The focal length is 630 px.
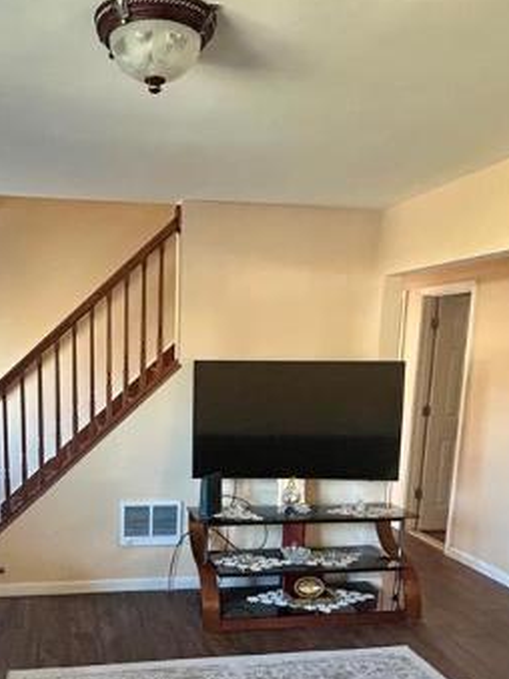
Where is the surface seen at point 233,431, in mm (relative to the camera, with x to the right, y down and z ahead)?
(-135, 560, 3657)

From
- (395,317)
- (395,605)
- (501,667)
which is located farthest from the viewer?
(395,317)

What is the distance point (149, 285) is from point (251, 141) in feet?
7.32

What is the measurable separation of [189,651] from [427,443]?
3.07 meters

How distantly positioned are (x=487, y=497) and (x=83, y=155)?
343 centimetres

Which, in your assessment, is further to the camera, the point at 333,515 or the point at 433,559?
the point at 433,559

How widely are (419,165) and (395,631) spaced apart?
2.38 meters

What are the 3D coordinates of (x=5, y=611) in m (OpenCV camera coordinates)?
(-1.44, 1.58, 3.26)

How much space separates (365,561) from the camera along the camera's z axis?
11.9ft

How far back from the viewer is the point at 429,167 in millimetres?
3382

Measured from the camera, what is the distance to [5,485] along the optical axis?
399cm

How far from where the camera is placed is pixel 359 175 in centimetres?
350

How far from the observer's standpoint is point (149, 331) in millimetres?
4979

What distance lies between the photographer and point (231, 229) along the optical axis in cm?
407

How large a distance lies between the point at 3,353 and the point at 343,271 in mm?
2578

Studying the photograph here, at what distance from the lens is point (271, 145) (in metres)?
2.93

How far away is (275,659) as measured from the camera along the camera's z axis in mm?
2903

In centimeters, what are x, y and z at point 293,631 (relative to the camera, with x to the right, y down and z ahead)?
(22, 162, 330)

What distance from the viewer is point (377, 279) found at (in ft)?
14.3

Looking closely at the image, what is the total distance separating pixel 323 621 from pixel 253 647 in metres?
0.55

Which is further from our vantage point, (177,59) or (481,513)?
(481,513)

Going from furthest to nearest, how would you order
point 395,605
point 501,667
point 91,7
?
point 395,605
point 501,667
point 91,7

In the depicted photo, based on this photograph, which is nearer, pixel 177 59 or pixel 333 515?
pixel 177 59
